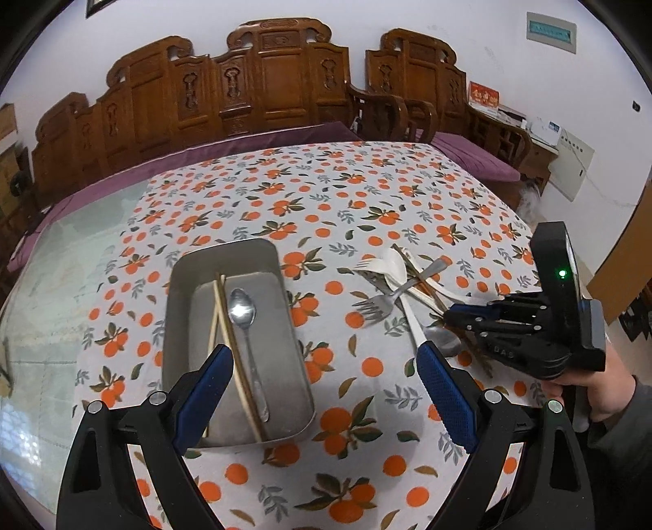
<question>What is the depth value of pixel (194,264), in inches? Format: JSON</question>
<answer>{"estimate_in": 10.5}</answer>
<question>How far away from the viewer does pixel (376,267) sit, in inches? Format: JSON</question>
<answer>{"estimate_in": 11.7}</answer>
<question>Estimate the distance from the camera to pixel (462,198). (in inches) Format: JSON</question>
<answer>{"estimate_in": 18.2}</answer>
<question>I'm wondering how far pixel (178,352) is from pixel (330,287). (in inches) Format: JSON</question>
<answer>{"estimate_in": 7.3}</answer>
<question>How far away does pixel (330,287) sit from the point where this was shot, in inches? Format: JSON</question>
<answer>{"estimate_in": 11.8}</answer>
<question>Which one is deeper in the image, pixel (456,226) or pixel (178,352)? Format: JSON</question>
<answer>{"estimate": "pixel (456,226)"}</answer>
<question>What distance separates pixel (316,185) from the camera, in inches? Format: JSON</question>
<answer>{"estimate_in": 18.1}</answer>
